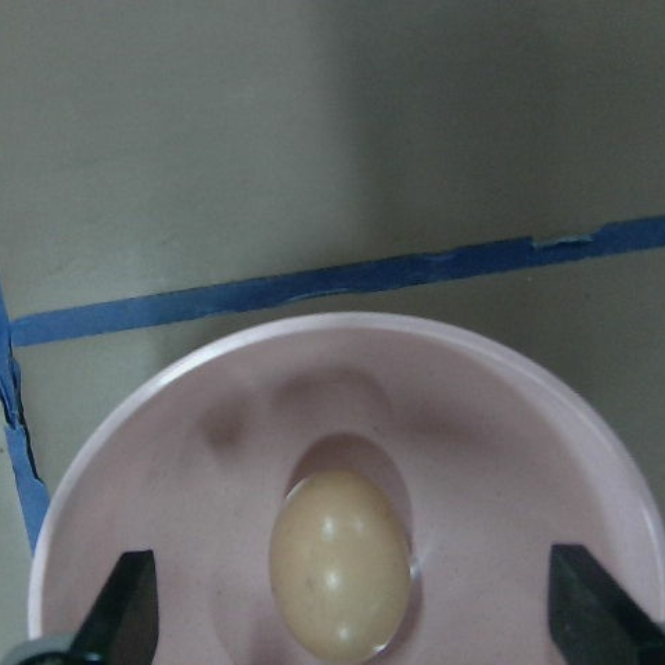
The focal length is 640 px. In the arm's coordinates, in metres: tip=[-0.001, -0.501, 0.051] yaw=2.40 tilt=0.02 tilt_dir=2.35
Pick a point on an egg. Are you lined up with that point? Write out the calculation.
Egg: pixel (338, 560)
Where the gripper would land: (340, 528)
Gap right in the picture ≈ 0.000 m
Gap up in the picture ≈ -0.008 m
Picture right, in the arm's axes = (cos(yaw), sin(yaw)) = (cos(2.40), sin(2.40)) = (-0.737, 0.675)
Picture up, in the arm's axes = (-sin(yaw), cos(yaw)) = (-0.675, -0.737)
Move = gap right · picture right + gap up · picture up = 0.000 · (-0.737, 0.675) + (-0.008) · (-0.675, -0.737) = (0.005, 0.006) m
Target = tip + move = (-0.001, -0.501) + (0.005, 0.006) = (0.004, -0.495) m
Distance to move = √(0.005² + 0.006²) = 0.008 m
Lined up (within 0.02 m)? 0.008 < 0.02, so yes
